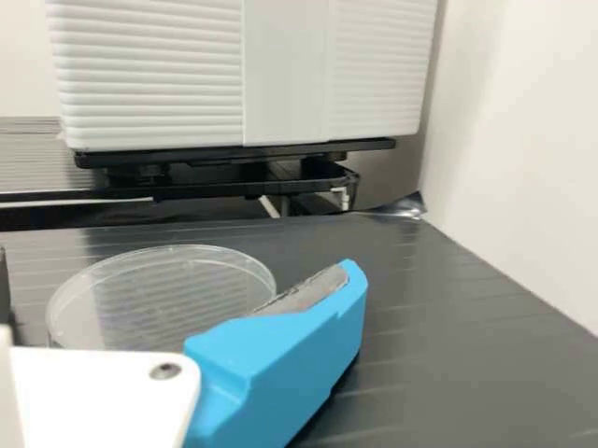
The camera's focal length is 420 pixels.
Where along the depth axis is pixel (544, 331), counting from the camera?
Answer:
Looks like 16.6 centimetres.
Please compute the straight-line distance between pixel (271, 155) and pixel (544, 331).
Answer:
Estimated: 27.8 centimetres.
In this photo, does pixel (522, 29) lie less than 20 centimetres from the point the shot was taken from? Yes or no?
Answer:
No
Depth estimate for pixel (232, 238), please.
Answer:
It's roughly 25.7 centimetres from the lens.
What distance is pixel (287, 22) from the camera at?
Answer:
Around 32.7 centimetres.
How much extra depth does pixel (271, 155) have over pixel (559, 252)?
Answer:
6.4 centimetres, approximately.
Estimate how far from the lens pixel (368, 24) is.
Answer:
Estimated at 36.2 centimetres.
